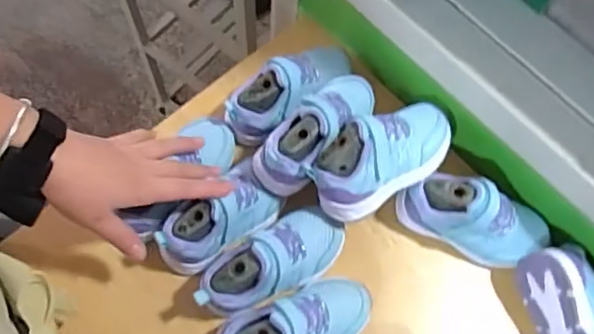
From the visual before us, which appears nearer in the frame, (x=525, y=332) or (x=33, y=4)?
(x=525, y=332)

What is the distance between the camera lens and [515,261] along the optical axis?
0.612m

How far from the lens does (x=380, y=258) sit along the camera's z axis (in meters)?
0.632

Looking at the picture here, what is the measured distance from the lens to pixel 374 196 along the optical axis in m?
0.576

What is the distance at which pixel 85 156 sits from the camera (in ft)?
1.580

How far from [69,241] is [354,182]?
0.986 ft

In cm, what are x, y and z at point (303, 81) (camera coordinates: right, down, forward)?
(0.7, -9.2, 63.8)

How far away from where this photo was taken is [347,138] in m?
0.562

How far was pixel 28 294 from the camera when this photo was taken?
0.470m

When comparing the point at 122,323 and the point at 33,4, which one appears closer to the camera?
the point at 122,323

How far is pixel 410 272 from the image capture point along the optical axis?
0.628 meters

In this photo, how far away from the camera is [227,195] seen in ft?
1.827

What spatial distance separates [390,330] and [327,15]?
14.17 inches

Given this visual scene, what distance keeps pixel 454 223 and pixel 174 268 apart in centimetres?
28.4

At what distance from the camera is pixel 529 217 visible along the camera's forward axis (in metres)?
0.611

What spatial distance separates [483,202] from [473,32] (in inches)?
6.70

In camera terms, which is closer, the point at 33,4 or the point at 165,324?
the point at 165,324

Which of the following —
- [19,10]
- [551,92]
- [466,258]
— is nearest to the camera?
[551,92]

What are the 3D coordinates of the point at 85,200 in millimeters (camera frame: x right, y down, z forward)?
(-172, 28, 484)

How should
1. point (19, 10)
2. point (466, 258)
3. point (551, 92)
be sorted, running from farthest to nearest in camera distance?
point (19, 10) → point (466, 258) → point (551, 92)

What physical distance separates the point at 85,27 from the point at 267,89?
3.803 ft

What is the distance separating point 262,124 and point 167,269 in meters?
0.180

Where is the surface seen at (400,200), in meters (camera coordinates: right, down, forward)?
(0.111, 0.036, 0.638)
